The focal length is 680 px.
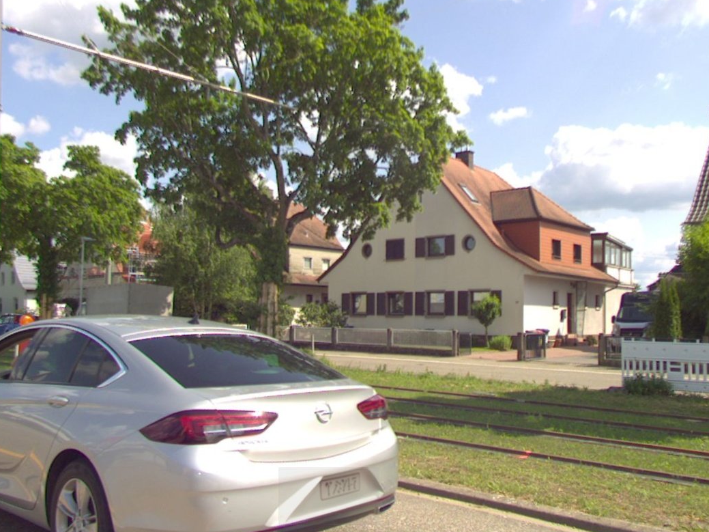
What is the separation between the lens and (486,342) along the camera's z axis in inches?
1203

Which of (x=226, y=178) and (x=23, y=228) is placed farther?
(x=23, y=228)

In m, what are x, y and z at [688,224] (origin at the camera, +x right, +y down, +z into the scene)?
(14.85, -1.78, 30.34)

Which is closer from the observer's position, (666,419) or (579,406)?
(666,419)

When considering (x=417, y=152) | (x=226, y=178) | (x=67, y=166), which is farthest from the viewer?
(x=67, y=166)

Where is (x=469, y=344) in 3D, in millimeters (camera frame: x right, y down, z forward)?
(5331, 3513, 31283)

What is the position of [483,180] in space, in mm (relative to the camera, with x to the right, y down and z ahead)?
(7430, -4768, 39455)

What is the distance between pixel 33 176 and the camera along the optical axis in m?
32.2

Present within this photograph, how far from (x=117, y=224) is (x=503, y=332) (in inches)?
729

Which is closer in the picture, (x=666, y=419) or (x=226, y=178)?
(x=666, y=419)

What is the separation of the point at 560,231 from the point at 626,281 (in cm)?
904

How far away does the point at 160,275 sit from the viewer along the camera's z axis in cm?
3834

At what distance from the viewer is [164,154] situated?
25.9 metres

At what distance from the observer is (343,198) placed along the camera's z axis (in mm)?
26382

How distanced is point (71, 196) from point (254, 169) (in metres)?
9.23

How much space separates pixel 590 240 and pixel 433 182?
17744mm

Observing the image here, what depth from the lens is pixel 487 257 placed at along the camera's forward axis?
107ft

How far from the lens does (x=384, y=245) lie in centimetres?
3693

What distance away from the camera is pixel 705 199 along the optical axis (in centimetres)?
3132

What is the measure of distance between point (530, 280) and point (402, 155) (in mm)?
12398

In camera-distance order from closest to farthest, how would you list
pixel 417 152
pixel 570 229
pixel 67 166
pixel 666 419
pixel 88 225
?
pixel 666 419
pixel 417 152
pixel 88 225
pixel 67 166
pixel 570 229

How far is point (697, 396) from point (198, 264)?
2932 centimetres

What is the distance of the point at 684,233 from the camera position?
2659cm
